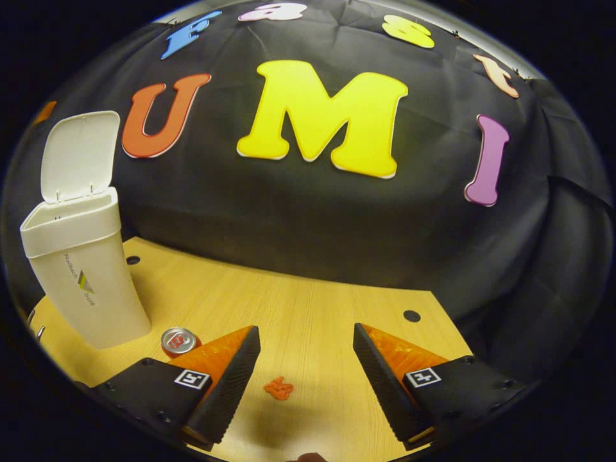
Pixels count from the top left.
What's the additional depth of the wooden table at (x=293, y=289) compared with the surface at (x=335, y=185)? Round it.
4 inches.
What's the additional depth of the surface at (x=441, y=212) compared with the surface at (x=424, y=353)? Round it.
15 inches.
What's the additional depth of the surface at (x=472, y=282) compared with the surface at (x=238, y=307)? Round it.
4 inches.
What's the z-distance of the surface at (x=264, y=104) from the camera? Round it.
14 inches.
what depth is the surface at (x=196, y=113) at
Round it.
14 inches.
How far is the wooden table at (x=293, y=289) located from the surface at (x=441, y=212)? Round it.
18 inches.
In three-dimensional space, how far apart are the surface at (x=196, y=113) and the surface at (x=264, y=104)? Round it.
7 inches.
